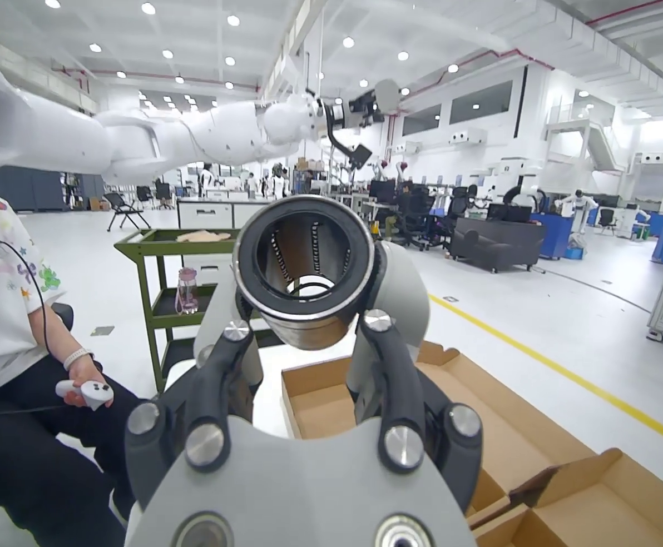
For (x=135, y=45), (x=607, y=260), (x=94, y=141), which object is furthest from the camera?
(x=135, y=45)

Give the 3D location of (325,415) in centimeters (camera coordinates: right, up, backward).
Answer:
(-1.2, -26.2, -49.7)

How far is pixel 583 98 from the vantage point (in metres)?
4.247

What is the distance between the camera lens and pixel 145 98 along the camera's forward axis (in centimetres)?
562.7

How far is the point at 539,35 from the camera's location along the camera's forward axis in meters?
3.055

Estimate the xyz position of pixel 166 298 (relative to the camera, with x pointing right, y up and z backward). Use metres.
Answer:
(-0.814, -0.122, -1.261)

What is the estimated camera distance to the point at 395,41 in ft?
13.739

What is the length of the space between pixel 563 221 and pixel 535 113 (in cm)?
230.5

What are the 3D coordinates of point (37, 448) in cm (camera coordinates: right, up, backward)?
(-54.6, -33.0, -43.0)

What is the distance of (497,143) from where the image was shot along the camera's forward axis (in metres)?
4.972

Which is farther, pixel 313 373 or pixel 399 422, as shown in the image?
pixel 313 373

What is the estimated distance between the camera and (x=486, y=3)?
2670 mm

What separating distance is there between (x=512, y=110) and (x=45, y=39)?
846.3cm

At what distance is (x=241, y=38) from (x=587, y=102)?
6.178 m

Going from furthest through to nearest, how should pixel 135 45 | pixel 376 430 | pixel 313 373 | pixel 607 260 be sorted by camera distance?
pixel 135 45 > pixel 607 260 > pixel 313 373 > pixel 376 430

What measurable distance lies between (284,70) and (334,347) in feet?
16.616

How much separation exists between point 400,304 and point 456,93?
7134mm

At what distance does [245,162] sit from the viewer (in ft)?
1.758

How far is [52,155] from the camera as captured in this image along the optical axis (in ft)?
0.997

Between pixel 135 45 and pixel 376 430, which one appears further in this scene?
pixel 135 45

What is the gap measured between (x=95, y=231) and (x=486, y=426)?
213.59 inches

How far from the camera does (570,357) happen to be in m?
1.653
